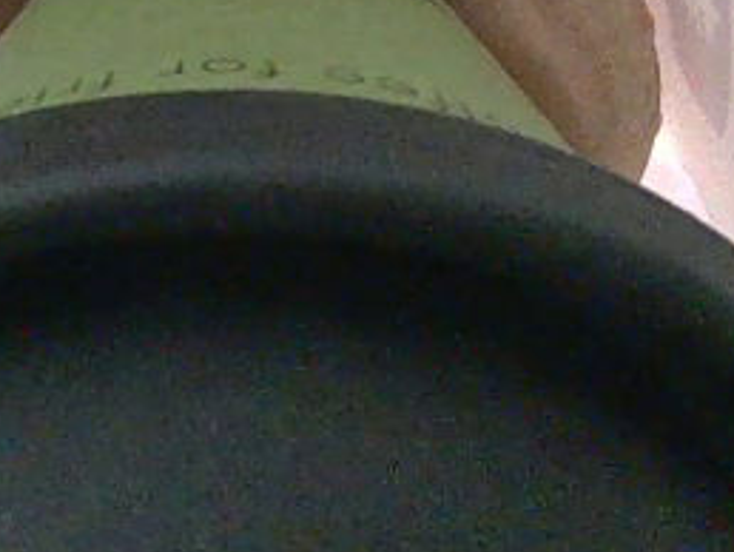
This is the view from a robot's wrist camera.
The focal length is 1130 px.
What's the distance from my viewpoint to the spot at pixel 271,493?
Approximately 5.4 cm
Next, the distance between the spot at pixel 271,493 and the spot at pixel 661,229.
Approximately 2.7 cm
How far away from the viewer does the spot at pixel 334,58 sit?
Approximately 8.3 cm
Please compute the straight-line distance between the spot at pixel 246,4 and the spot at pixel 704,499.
Approximately 5.2 cm
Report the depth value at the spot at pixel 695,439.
Approximately 7.0 cm
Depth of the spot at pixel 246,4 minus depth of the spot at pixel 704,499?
Approximately 2.7 cm
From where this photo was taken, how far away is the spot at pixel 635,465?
Approximately 6.4 cm
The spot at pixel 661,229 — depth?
Approximately 6.5 cm
